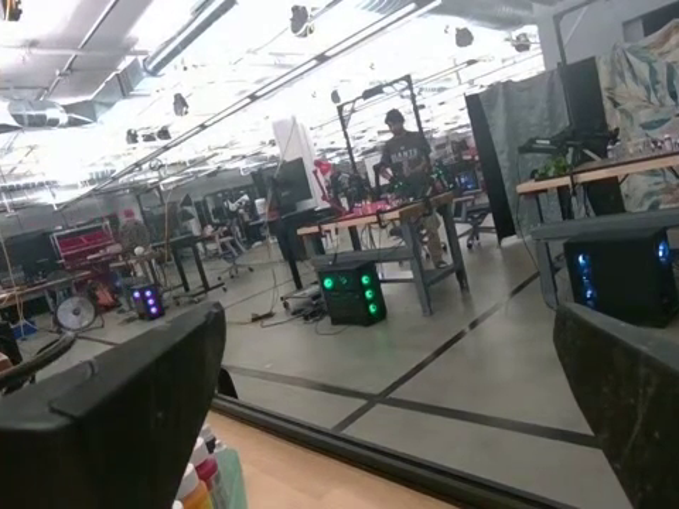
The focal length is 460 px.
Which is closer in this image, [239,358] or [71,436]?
[71,436]

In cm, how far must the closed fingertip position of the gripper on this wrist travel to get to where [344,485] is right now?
40.3

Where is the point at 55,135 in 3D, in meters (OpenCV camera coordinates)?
(-2.821, -1.189, 4.600)

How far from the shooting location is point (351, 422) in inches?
87.99

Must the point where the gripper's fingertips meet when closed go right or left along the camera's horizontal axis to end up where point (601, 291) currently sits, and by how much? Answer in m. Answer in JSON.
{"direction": "right", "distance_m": 1.455}

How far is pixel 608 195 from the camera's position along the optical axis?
2972 mm

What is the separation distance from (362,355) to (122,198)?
11.122ft

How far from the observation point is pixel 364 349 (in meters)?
3.097

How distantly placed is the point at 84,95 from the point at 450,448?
15.892 ft

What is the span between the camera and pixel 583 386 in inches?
3.75

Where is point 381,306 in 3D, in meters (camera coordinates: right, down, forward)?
(0.335, 0.411, 3.650)

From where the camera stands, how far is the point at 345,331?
3.538 m

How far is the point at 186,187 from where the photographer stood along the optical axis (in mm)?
5034

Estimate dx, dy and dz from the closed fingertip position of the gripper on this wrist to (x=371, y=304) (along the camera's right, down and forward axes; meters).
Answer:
(0.235, 0.369, 3.429)

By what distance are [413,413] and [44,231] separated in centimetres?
432.6

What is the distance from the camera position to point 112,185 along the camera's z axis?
493.0 centimetres

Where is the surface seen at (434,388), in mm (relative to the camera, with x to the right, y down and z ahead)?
(492, 688, 2344)

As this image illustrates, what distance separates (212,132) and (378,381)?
3.530 meters

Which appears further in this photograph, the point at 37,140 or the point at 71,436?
the point at 37,140

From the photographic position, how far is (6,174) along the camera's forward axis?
4.466m

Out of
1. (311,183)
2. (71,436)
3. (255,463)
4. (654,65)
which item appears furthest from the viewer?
(311,183)

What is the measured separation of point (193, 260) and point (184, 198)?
2.270 ft

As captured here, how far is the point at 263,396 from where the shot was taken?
2805 millimetres

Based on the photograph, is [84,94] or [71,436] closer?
[71,436]

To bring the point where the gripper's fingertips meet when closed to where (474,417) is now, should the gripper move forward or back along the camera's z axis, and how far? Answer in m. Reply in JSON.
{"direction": "forward", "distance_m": 1.875}

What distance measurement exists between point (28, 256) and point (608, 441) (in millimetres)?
5541

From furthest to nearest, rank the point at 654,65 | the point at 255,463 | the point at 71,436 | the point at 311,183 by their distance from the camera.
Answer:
the point at 311,183, the point at 654,65, the point at 255,463, the point at 71,436
